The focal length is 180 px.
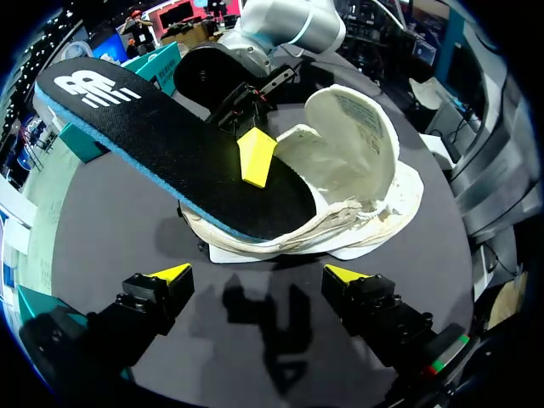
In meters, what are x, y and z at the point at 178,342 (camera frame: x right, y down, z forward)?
(-0.107, 0.172, 0.152)

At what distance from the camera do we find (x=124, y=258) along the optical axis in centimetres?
20.2

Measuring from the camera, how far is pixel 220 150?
0.377 ft

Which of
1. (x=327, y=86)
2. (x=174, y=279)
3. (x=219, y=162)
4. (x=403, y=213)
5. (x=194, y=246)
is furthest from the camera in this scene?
(x=327, y=86)

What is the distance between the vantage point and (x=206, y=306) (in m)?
0.18

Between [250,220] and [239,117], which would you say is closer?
[250,220]

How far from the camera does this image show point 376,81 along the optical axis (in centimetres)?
182.4

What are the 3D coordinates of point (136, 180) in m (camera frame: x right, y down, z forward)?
(-0.237, -0.042, 0.266)

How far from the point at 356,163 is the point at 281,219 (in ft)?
0.27

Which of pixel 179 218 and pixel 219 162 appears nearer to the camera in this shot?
pixel 219 162

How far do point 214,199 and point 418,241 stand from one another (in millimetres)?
271

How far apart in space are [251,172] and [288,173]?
0.05 metres

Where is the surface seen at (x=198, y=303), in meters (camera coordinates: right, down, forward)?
(-0.079, 0.118, 0.177)

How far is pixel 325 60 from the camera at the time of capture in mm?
467

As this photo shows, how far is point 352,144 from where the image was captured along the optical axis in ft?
0.41

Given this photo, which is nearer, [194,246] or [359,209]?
[359,209]

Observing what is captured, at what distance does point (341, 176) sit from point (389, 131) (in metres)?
0.09

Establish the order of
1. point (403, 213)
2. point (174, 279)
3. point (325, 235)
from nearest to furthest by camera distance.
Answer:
point (174, 279) → point (325, 235) → point (403, 213)

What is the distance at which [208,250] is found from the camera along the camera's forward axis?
0.677 ft

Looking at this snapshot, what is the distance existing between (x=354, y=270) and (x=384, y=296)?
13.9 cm

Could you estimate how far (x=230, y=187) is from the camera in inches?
4.40

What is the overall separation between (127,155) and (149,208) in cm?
21.0

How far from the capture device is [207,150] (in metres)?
0.11
